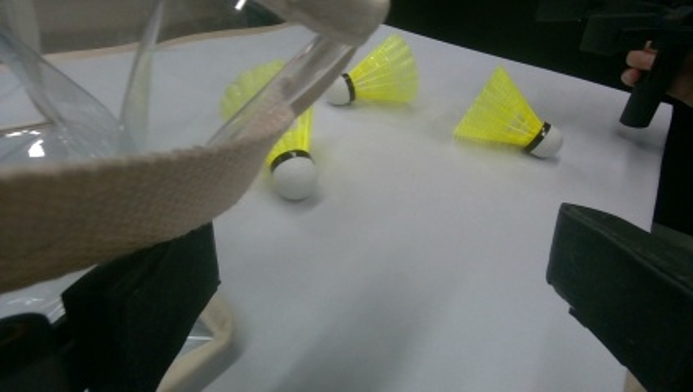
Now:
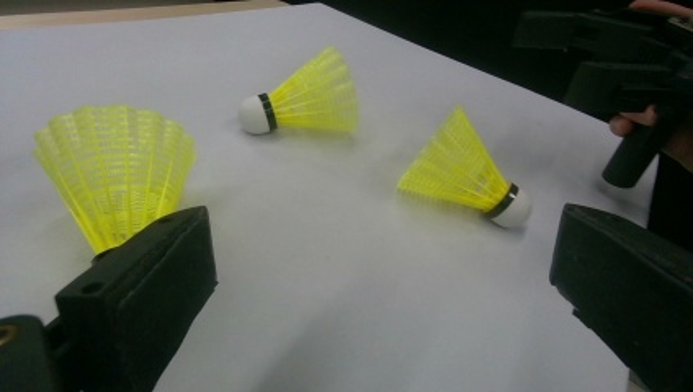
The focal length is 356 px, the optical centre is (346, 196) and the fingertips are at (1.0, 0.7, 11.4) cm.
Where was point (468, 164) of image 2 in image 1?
[510, 106]
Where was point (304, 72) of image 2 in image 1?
[375, 54]
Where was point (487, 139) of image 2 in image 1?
[523, 92]
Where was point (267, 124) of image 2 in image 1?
[348, 96]
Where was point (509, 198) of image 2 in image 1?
[543, 132]
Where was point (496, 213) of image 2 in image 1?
[534, 145]
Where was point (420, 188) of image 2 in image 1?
[474, 130]
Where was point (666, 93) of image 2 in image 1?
[658, 31]
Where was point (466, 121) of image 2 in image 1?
[506, 76]
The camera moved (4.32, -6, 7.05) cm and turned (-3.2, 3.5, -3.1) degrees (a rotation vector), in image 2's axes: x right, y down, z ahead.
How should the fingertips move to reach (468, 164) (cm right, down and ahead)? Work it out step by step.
Same point in image 1: (510, 106)
Lens distortion: small
Corrected for the turn = (510, 106) rotated by (3.2, -3.5, 3.1) degrees = (492, 96)
Shift in y = 96 − 164 = -68 px
Pixels from centre = 96 − 196 = -100 px
Depth = (focal length × move down − pixels from centre × move ahead) / shift = (356 × (-6) − (-100) × 7.05) / (-68) = (-2136 − (-705)) / (-68) = -1431 / (-68) = 21.0 cm
Right of the camera = (x − centre x) × depth / focal length = (468 − 346) × 21.0 / 356 = 7.2 cm
Down from the camera = (y − centre y) × depth / focal length = (164 − 196) × 21.0 / 356 = -1.9 cm
From the fingertips = (right, down, depth) − fingertips = (7.2, -1.9, 21.0) − (1.0, 0.7, 11.4) = (6.2, -2.6, 9.6) cm
Is that point where the fingertips would close? no
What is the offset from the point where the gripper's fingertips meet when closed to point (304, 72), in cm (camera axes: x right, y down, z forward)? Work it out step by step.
Same point in image 1: (375, 54)
Lens distortion: small
Corrected for the turn = (375, 54) rotated by (3.2, -3.5, 3.1) degrees = (362, 32)
Shift in x = 362 − 304 = 58 px
Pixels from centre = 362 − 346 = 16 px
Depth = (focal length × move right − pixels from centre × move ahead) / shift = (356 × 4.32 − 16 × 7.05) / 58 = (1537.92 − 112.8) / 58 = 1425.12 / 58 = 24.6 cm
Right of the camera = (x − centre x) × depth / focal length = (304 − 346) × 24.6 / 356 = -2.9 cm
Down from the camera = (y − centre y) × depth / focal length = (72 − 196) × 24.6 / 356 = -8.6 cm
From the fingertips = (right, down, depth) − fingertips = (-2.9, -8.6, 24.6) − (1.0, 0.7, 11.4) = (-3.9, -9.3, 13.2) cm
Is that point where the fingertips would close? no
